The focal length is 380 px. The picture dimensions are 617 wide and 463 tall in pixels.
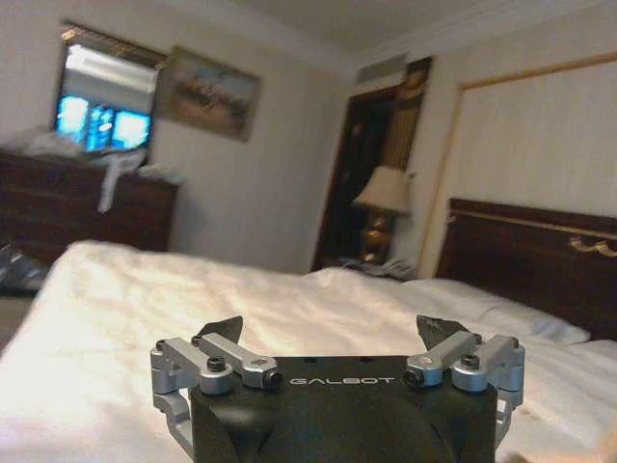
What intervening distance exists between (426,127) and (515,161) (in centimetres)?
85.1

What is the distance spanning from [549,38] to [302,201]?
247.7 cm

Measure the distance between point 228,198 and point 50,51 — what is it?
175.6 centimetres

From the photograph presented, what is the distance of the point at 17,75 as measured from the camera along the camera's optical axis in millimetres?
2763

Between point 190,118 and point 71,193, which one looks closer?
point 71,193

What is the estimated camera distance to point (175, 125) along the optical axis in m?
3.31

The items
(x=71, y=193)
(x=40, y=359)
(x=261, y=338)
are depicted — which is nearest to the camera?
(x=40, y=359)

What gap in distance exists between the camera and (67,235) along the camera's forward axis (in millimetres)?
2676

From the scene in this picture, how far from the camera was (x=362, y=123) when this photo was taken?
389.7 cm

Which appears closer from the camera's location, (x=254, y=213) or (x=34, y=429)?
(x=34, y=429)

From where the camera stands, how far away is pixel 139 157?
2.88 m

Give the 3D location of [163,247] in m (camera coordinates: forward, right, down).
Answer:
(2.992, -1.160, 0.084)

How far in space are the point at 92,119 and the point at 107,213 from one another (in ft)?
2.74

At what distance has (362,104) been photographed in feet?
12.31

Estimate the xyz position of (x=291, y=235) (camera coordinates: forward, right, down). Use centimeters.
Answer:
(402.8, -19.8, -1.0)

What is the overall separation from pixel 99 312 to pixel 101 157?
2225mm

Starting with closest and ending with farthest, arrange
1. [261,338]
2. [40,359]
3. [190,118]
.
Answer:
[40,359] < [261,338] < [190,118]

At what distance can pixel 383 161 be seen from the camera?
10.832 feet

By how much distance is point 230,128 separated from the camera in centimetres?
353.3

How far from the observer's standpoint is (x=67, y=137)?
106.33 inches

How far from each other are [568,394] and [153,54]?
3.46 meters

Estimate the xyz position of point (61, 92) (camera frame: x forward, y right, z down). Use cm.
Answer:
(286.7, -189.9, -110.3)
